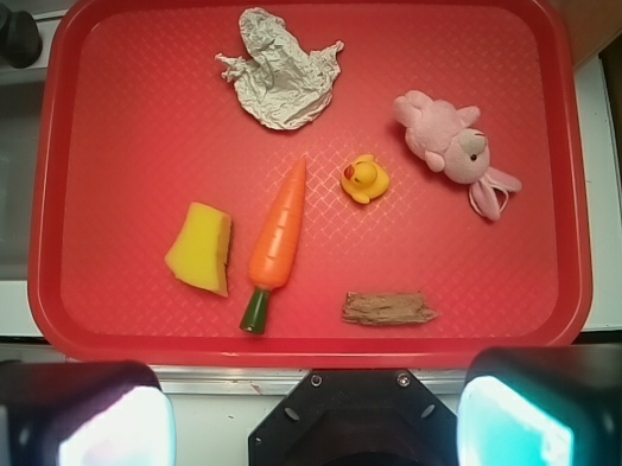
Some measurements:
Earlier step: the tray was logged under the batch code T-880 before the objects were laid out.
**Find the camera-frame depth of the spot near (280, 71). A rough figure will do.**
31 cm

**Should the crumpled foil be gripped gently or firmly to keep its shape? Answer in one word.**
Gently

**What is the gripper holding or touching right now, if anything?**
The gripper doesn't appear to be holding or touching anything.

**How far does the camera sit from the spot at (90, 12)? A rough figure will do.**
33 cm

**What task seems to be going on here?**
Probably picking up or sorting small objects

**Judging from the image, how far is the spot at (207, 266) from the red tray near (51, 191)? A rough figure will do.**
15 cm

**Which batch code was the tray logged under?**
The tray was logged under batch code T-880.

